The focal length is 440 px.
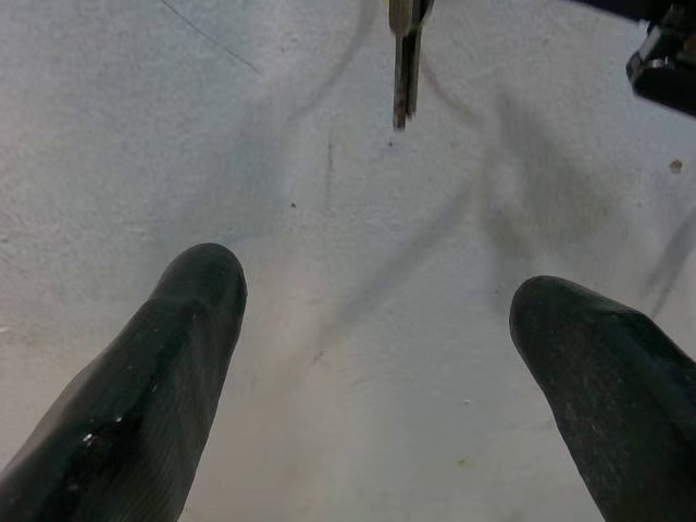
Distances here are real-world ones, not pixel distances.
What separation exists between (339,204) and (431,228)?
0.05 m

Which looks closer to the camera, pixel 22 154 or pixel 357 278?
pixel 22 154

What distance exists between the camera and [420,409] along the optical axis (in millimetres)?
288

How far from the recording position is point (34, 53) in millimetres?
164

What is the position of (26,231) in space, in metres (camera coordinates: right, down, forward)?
(-0.143, -0.013, 0.194)

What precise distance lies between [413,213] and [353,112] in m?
0.06

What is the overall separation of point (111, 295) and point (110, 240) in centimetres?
2.9

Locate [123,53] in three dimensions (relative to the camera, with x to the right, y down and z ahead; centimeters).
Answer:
(-8.7, -7.9, 16.9)

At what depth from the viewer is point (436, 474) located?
12.64 inches

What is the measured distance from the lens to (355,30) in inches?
7.00

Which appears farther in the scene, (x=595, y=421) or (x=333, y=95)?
(x=333, y=95)

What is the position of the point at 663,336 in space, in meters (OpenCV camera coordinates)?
(0.051, 0.013, 0.072)

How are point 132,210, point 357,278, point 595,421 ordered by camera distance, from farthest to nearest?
point 357,278, point 132,210, point 595,421

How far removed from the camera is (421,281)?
241 millimetres

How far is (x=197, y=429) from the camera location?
2.92 inches

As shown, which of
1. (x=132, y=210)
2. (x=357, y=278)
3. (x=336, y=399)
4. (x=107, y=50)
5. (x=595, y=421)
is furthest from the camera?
(x=336, y=399)

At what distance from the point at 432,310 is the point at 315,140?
11.6cm

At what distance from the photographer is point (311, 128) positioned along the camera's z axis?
0.636ft

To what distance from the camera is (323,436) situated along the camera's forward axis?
28.5cm

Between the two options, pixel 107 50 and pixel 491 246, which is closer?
pixel 107 50

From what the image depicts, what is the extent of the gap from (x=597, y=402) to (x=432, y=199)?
0.16m

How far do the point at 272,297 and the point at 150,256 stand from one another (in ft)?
0.20

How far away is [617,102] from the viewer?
210 mm
